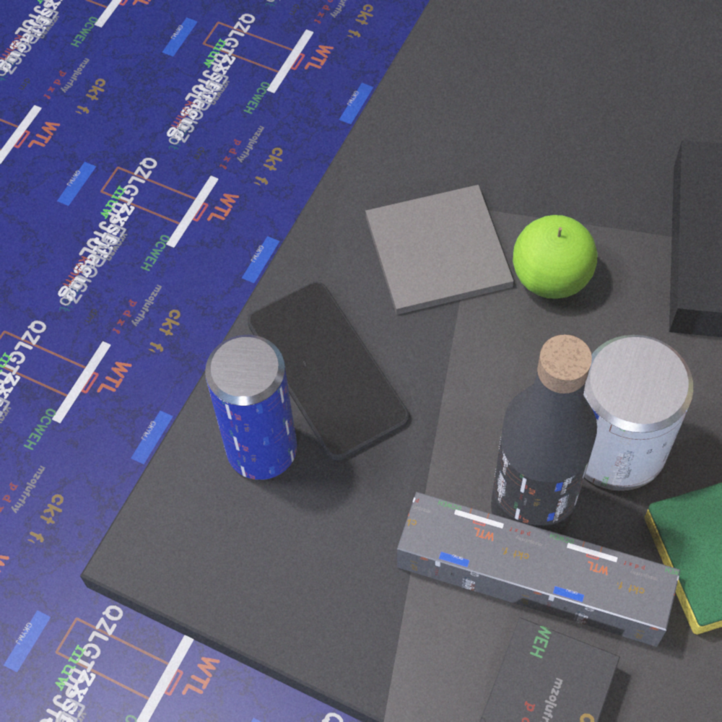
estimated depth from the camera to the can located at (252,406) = 0.911m
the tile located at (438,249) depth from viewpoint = 1.103m
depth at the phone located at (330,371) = 1.056m
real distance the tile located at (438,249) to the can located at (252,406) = 0.263m
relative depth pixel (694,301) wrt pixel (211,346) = -1.020m
